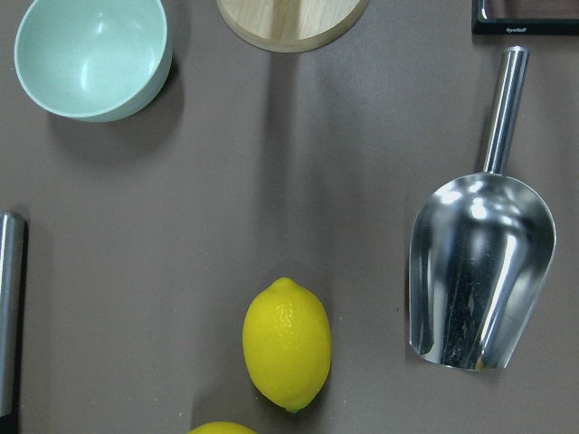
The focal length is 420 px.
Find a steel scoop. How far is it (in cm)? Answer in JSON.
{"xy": [479, 272], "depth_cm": 30.8}
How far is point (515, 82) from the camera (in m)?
0.304
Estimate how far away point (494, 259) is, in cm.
30.6
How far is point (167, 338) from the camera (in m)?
0.355
